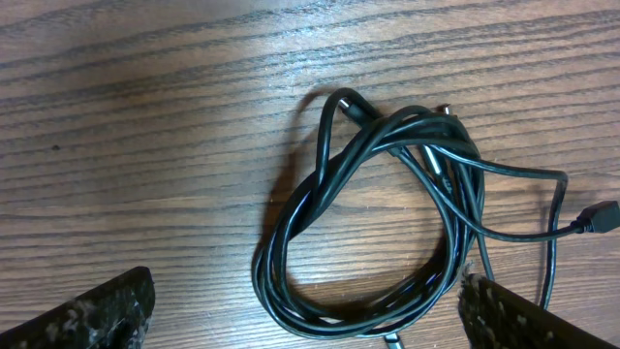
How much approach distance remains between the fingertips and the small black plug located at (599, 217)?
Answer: 89 mm.
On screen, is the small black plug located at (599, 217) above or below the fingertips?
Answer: Above.
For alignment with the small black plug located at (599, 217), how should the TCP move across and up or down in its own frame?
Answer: Right: 177 mm / down: 35 mm.
